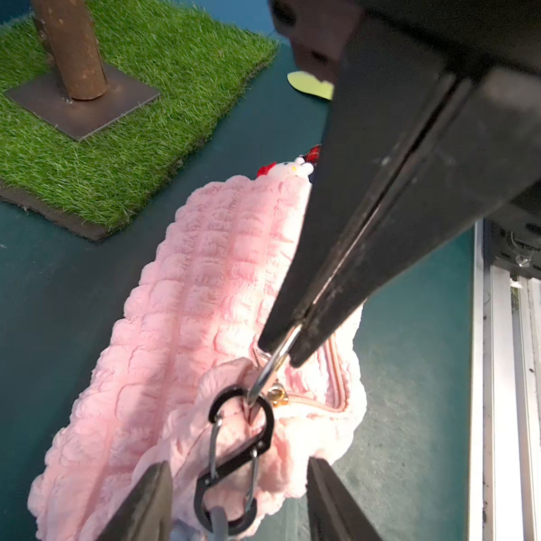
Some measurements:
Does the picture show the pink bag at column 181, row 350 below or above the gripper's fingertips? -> Above.
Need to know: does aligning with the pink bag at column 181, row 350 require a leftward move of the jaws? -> Yes.
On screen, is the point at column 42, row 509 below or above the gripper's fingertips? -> Below.
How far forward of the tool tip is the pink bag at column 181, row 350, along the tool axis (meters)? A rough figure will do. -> 0.07 meters.
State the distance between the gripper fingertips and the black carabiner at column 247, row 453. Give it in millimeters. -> 5 millimeters.
